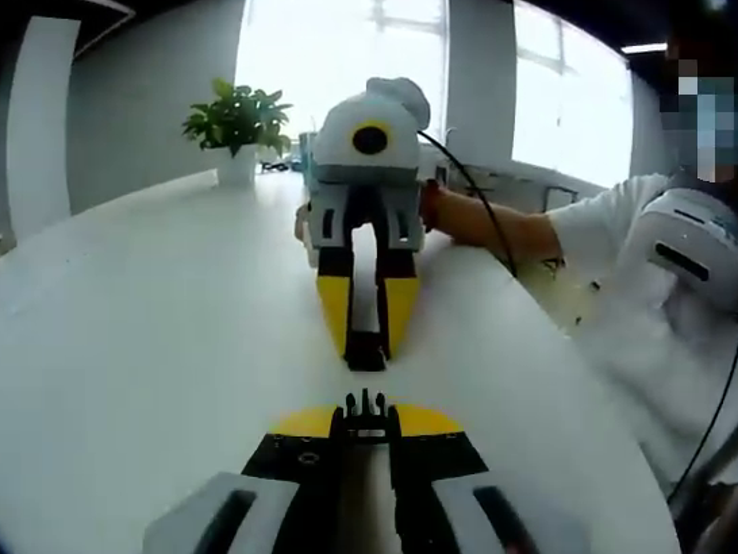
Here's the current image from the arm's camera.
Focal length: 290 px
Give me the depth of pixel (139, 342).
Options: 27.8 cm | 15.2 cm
15.2 cm
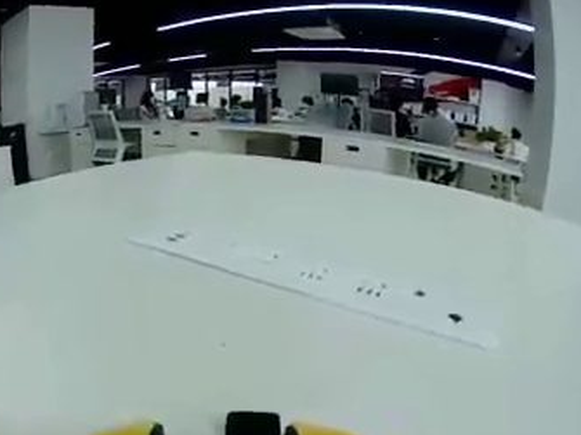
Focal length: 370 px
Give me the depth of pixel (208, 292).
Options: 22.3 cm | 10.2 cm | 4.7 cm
22.3 cm
